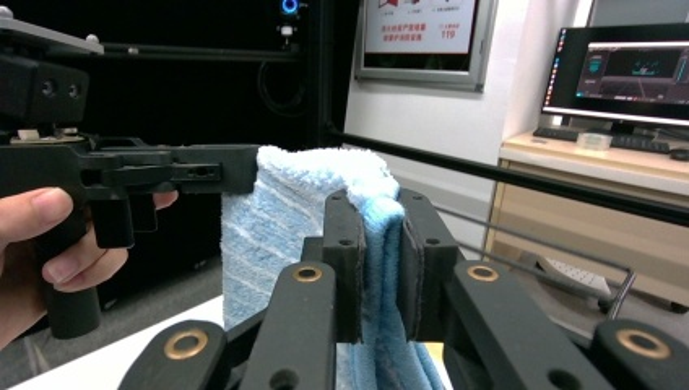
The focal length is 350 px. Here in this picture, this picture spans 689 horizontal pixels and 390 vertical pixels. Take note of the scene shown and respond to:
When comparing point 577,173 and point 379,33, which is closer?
point 577,173

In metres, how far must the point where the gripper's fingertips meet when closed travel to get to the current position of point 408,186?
1.591

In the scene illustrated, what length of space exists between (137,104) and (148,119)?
0.198 feet

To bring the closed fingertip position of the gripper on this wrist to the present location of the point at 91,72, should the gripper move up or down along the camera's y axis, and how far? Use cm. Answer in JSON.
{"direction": "up", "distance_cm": 36.7}

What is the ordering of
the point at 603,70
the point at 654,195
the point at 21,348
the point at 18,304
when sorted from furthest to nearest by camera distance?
the point at 603,70
the point at 21,348
the point at 654,195
the point at 18,304

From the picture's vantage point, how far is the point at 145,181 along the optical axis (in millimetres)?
166

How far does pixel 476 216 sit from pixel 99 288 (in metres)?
1.563

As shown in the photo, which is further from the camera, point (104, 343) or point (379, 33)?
point (379, 33)

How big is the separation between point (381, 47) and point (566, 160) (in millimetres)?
878

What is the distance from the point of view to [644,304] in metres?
1.598

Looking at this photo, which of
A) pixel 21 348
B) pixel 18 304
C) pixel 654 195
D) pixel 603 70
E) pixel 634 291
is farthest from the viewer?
pixel 634 291

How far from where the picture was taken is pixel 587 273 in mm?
1614

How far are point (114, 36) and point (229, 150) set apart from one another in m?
1.136

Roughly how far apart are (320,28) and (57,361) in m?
1.530

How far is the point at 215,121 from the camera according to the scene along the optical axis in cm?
137.1

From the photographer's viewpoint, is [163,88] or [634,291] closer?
[163,88]

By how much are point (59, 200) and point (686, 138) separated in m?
1.880

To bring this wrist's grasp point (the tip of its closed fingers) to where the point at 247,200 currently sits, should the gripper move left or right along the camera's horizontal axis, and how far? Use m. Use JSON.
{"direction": "left", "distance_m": 0.058}

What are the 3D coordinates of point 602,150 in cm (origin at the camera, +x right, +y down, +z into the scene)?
(90.8, -15.6, 123.3)

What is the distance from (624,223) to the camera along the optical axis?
45.72 inches

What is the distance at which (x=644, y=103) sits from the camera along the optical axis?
1.350 metres

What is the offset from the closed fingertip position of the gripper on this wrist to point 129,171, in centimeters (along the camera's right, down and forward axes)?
(-10.7, -1.7, 4.8)

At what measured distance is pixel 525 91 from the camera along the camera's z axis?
4.522 feet

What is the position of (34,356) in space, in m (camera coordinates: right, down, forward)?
(-1.056, 0.554, 1.201)

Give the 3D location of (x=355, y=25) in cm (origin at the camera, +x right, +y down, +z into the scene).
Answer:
(4.5, -68.2, 141.6)

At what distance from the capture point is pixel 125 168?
0.162 m

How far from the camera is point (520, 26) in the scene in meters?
1.196
